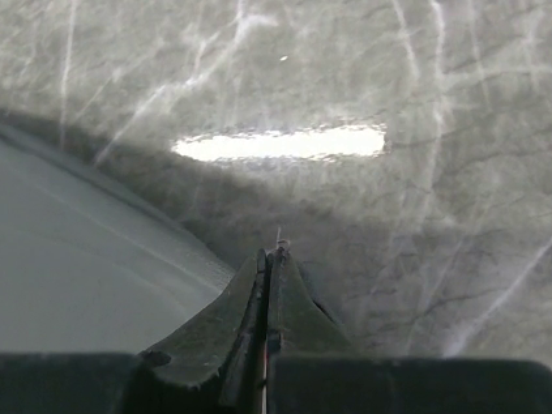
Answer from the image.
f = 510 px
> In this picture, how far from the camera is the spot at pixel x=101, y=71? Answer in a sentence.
The spot at pixel x=101, y=71 is at a depth of 297 mm.
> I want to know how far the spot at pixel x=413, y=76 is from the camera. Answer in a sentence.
The range from the camera to the spot at pixel x=413, y=76 is 211 mm.
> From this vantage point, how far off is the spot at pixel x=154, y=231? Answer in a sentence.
In camera coordinates, the spot at pixel x=154, y=231 has a depth of 296 mm.
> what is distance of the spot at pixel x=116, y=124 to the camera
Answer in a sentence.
From the viewpoint of this photo, the spot at pixel x=116, y=124 is 294 mm away.
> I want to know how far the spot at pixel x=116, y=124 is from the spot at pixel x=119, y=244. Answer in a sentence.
A string stretched from the spot at pixel x=116, y=124 to the spot at pixel x=119, y=244 would measure 74 mm.
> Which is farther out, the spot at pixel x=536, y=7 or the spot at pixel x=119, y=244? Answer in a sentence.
Seen from the camera, of the spot at pixel x=536, y=7 and the spot at pixel x=119, y=244 the further one is the spot at pixel x=119, y=244.
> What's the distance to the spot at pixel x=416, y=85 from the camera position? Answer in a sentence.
The camera's distance to the spot at pixel x=416, y=85 comes out to 211 mm.
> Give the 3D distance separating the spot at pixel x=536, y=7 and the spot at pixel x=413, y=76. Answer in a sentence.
The direct distance between the spot at pixel x=536, y=7 and the spot at pixel x=413, y=76 works out to 52 mm.
